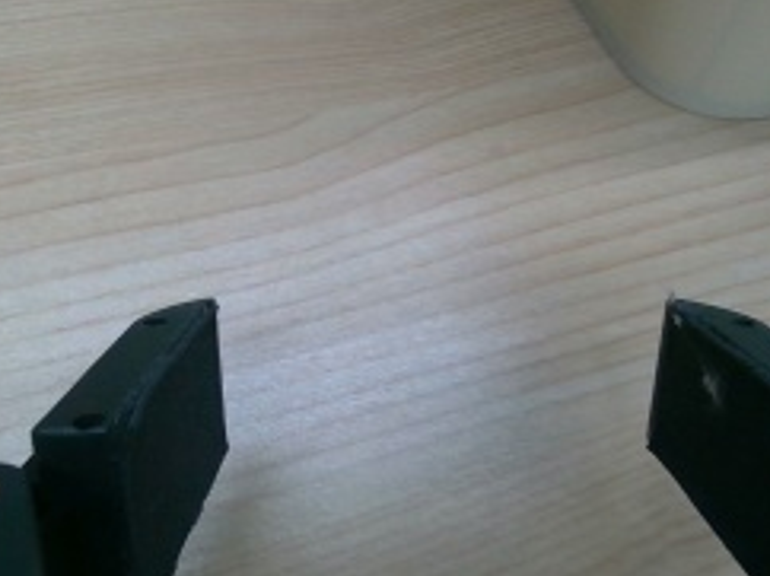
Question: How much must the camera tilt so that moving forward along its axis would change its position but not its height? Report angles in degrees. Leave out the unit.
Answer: 58

